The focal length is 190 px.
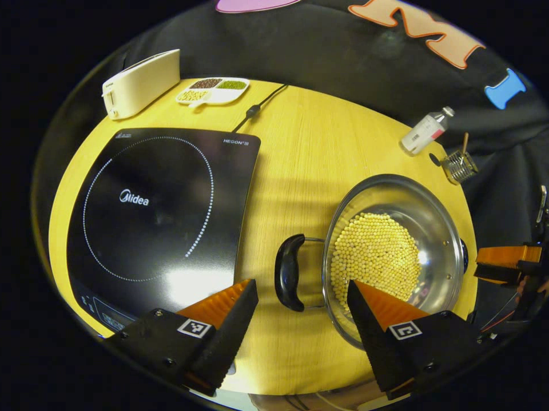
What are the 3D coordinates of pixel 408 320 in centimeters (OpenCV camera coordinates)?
(6.9, 7.3, 6.0)

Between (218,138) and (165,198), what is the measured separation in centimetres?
10.4

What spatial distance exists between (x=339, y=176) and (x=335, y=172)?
1.0cm

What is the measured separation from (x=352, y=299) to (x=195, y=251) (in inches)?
5.64

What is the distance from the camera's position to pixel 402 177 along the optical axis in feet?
0.63

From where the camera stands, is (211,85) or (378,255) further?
(211,85)

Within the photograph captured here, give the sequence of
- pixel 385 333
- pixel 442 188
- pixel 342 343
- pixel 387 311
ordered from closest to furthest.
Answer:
pixel 385 333 → pixel 387 311 → pixel 342 343 → pixel 442 188

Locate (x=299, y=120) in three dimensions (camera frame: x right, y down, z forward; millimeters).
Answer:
(44, -194, 326)

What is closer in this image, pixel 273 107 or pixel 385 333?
pixel 385 333

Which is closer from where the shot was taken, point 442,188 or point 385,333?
point 385,333

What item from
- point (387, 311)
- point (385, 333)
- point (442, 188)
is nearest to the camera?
point (385, 333)

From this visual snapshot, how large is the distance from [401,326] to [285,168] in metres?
0.25

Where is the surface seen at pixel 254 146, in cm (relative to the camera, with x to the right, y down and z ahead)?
(-2.7, -8.1, 21.1)

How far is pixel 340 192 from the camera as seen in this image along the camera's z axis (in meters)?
0.26

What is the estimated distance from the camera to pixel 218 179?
0.615 feet

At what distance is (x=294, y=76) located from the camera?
0.36 meters

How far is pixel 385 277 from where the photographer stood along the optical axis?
0.20 m

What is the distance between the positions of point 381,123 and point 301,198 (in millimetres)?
366

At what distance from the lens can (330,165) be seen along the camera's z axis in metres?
0.28

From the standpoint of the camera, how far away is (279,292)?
0.13 meters

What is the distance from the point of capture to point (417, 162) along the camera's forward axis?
33.4cm

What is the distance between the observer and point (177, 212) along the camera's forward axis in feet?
0.55

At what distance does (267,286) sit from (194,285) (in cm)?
8.3
